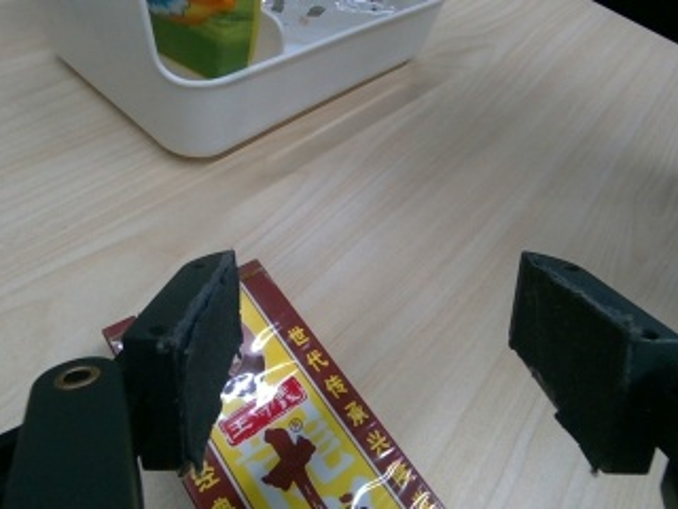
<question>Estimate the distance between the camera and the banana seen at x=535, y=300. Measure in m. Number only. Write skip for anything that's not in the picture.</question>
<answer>skip</answer>
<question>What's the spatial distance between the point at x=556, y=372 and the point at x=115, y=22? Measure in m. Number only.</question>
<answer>0.197</answer>
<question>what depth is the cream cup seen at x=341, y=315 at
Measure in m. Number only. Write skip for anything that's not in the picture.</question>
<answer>skip</answer>
